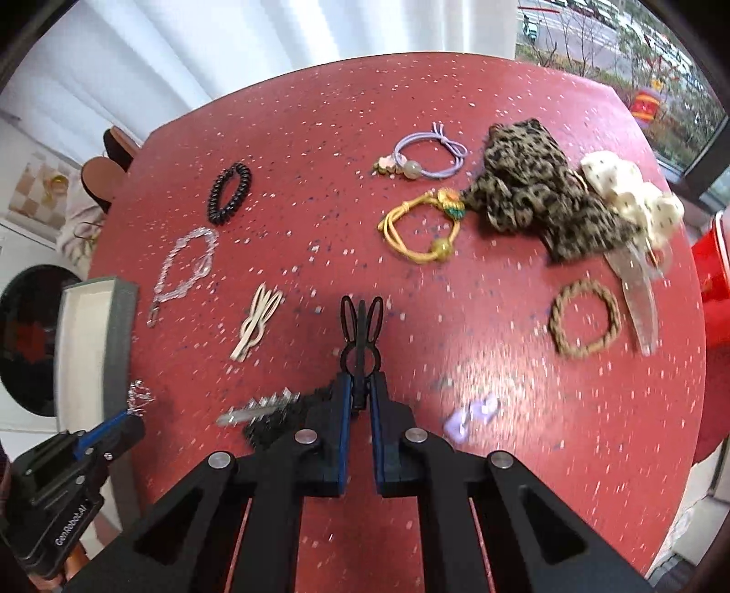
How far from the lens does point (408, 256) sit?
16.4 cm

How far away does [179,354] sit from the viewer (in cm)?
20.0

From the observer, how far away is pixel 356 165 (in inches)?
7.78

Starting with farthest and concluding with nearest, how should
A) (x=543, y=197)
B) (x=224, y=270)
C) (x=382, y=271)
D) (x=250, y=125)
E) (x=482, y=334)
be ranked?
(x=250, y=125) → (x=224, y=270) → (x=382, y=271) → (x=482, y=334) → (x=543, y=197)

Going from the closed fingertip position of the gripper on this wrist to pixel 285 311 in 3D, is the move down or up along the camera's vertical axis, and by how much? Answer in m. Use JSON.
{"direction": "up", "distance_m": 0.037}

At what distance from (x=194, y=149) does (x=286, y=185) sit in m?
0.186

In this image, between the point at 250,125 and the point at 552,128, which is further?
the point at 250,125

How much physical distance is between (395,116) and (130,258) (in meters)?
0.326

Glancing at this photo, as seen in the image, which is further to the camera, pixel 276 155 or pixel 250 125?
pixel 250 125

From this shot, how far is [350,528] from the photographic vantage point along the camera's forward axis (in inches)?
5.63

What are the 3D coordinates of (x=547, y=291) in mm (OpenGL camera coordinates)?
(119, 13, -148)

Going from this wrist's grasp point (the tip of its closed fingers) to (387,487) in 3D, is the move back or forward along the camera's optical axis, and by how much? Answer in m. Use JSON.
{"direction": "back", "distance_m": 0.070}

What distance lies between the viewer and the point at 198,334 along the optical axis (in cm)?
19.9

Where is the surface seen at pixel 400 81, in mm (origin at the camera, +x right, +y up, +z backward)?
(43, 235, -213)

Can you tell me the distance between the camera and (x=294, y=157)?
215 mm

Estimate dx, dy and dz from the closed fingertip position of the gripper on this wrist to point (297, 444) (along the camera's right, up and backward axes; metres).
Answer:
(-0.018, 0.001, 0.060)

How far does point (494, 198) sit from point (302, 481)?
0.533 ft

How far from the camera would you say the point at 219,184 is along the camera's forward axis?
21.7 cm

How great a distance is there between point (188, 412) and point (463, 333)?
21.2 cm

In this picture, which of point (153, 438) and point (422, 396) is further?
point (153, 438)

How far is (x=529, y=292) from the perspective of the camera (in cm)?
15.0

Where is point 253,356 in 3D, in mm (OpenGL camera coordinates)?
(-72, -31, -183)

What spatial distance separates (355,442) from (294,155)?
0.755ft

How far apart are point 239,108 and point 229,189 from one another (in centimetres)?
15.2

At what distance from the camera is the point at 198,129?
278 millimetres

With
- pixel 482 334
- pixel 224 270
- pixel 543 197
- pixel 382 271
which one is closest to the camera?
pixel 543 197

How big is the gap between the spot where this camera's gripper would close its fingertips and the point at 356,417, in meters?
0.041
